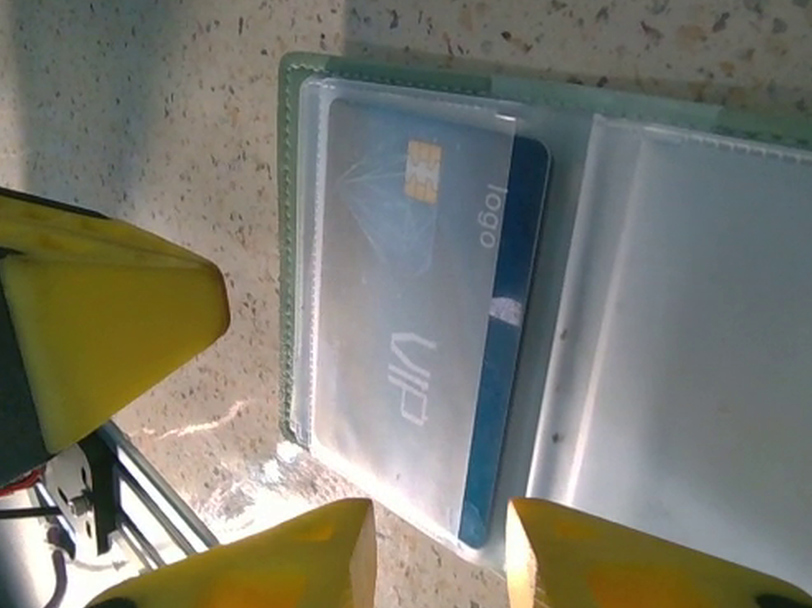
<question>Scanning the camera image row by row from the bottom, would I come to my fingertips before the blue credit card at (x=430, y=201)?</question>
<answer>yes</answer>
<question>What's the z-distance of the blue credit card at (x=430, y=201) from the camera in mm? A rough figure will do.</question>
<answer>about 124 millimeters</answer>
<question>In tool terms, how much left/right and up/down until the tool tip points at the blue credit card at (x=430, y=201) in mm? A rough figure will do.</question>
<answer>left by 2 millimeters, up by 33 millimeters</answer>
